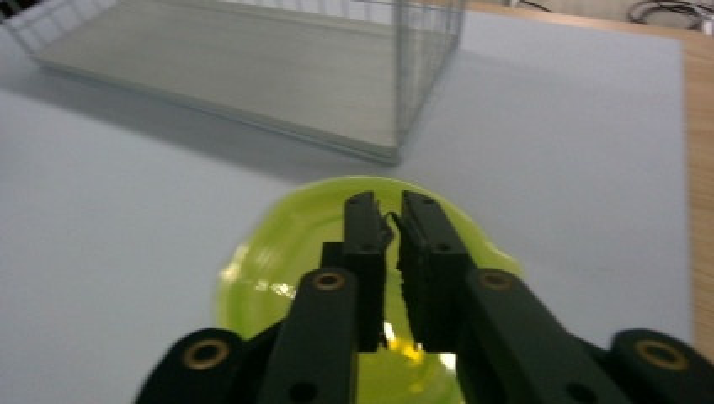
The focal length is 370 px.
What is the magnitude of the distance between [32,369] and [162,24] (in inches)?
13.18

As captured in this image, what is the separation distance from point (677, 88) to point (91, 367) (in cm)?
43.6

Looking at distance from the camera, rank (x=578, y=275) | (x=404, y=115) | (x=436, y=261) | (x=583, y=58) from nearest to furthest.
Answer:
1. (x=436, y=261)
2. (x=578, y=275)
3. (x=404, y=115)
4. (x=583, y=58)

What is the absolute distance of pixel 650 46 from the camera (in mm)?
315

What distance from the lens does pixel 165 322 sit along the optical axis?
0.205 m

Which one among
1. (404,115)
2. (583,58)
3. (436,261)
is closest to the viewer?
(436,261)

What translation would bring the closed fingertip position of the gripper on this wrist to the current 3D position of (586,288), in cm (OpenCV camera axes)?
(11.4, 4.0, 8.2)

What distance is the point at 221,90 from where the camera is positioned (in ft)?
0.999

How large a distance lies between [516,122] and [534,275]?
0.407ft

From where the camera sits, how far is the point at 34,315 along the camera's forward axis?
214 millimetres

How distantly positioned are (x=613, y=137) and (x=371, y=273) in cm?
25.8

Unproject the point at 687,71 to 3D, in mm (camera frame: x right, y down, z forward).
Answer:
(281, -110, 309)

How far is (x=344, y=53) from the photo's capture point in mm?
322

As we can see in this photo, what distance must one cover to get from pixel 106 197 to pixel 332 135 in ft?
0.555

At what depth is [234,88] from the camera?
304mm

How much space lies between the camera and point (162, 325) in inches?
8.02

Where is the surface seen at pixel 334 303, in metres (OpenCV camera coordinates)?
(-0.004, 0.018, 0.064)

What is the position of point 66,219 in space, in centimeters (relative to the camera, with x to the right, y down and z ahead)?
(-20.3, 1.3, 25.4)

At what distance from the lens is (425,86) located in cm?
28.5

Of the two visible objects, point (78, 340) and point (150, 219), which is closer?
point (78, 340)

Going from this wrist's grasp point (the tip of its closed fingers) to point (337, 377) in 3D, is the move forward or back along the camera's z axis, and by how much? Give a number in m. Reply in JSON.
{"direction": "back", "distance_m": 0.064}

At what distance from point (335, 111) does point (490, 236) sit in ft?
0.465

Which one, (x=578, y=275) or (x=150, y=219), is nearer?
(x=578, y=275)

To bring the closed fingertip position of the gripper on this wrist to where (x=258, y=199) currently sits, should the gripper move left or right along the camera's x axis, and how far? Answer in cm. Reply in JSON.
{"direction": "left", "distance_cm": 7.6}

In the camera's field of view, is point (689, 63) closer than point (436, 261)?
No

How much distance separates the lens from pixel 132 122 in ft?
1.022

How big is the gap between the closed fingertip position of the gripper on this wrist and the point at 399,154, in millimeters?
146
